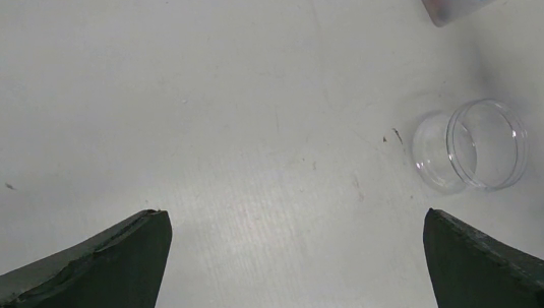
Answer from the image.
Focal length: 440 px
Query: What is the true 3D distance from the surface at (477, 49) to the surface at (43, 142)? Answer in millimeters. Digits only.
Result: 429
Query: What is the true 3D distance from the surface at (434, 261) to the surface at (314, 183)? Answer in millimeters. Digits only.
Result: 250
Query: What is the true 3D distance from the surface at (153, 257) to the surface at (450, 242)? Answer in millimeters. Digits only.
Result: 88
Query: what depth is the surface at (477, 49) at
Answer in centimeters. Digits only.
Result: 47.3
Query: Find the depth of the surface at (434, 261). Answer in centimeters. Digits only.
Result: 13.3
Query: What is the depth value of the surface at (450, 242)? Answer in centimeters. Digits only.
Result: 11.8
